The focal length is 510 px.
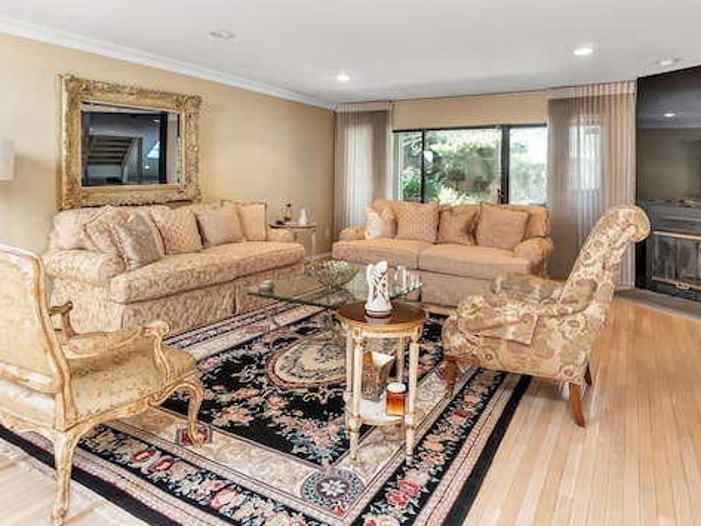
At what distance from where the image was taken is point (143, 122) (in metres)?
5.02

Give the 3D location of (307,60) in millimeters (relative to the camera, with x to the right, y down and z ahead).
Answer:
(-412, -1979, 4990)

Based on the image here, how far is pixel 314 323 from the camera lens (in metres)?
4.33

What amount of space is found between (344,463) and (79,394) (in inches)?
43.1

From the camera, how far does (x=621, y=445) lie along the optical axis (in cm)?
236

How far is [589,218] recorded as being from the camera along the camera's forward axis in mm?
6148

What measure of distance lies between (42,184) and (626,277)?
612 centimetres

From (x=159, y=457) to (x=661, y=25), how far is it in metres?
4.36

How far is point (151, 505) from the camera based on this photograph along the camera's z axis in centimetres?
195

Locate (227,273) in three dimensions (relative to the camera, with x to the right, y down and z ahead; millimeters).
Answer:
(-1073, 91, 4527)

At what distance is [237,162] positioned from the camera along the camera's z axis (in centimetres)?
615

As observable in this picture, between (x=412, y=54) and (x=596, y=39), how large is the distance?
1556 mm

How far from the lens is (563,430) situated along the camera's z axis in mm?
2521

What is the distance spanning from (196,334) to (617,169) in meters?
5.07

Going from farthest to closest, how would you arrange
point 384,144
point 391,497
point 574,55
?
point 384,144 > point 574,55 > point 391,497

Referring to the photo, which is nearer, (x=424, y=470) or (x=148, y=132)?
(x=424, y=470)

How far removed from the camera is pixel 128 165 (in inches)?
195

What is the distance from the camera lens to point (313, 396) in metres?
2.92

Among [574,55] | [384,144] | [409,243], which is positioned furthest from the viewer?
[384,144]

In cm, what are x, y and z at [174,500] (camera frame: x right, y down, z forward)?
(-67, 91, 199)

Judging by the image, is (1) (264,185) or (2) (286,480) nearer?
(2) (286,480)

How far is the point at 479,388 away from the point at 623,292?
3523mm

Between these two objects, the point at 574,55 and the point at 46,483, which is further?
the point at 574,55
